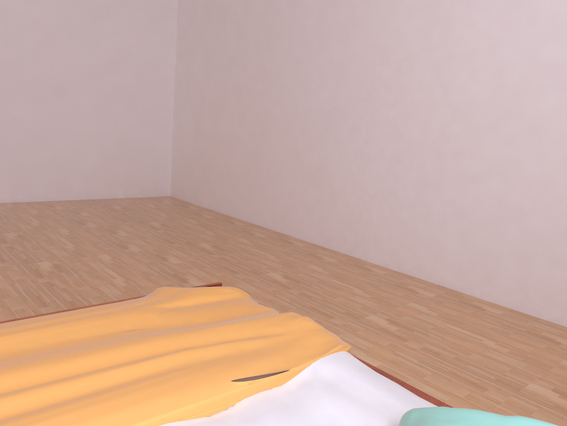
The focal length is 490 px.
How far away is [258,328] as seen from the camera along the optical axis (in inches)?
57.6

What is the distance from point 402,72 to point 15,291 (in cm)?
268

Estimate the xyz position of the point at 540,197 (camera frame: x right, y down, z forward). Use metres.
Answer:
(1.41, -0.08, 2.70)

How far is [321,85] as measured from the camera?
153 inches

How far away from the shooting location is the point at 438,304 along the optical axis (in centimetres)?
283

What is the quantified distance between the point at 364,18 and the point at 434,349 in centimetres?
240

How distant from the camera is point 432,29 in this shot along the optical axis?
3.14 meters

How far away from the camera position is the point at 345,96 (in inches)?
146

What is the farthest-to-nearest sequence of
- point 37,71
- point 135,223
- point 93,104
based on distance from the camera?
1. point 93,104
2. point 37,71
3. point 135,223

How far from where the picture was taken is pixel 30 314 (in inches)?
88.1

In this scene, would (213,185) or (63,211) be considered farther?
(213,185)

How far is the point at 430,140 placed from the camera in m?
3.19

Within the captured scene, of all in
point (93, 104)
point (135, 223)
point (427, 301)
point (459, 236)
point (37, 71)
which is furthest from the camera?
point (93, 104)

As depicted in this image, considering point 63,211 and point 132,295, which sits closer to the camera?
point 132,295

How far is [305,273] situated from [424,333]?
99 cm

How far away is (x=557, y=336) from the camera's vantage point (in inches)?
98.5

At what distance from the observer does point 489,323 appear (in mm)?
2607

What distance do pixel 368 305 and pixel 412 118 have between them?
1325 millimetres

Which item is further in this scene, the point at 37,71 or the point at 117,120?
the point at 117,120

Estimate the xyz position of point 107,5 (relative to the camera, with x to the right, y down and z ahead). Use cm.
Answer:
(-177, -208, 494)

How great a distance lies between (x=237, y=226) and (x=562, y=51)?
2.85m

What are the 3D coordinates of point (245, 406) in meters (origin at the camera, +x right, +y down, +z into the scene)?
(-0.09, 0.45, 1.14)

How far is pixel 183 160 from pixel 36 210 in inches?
65.1
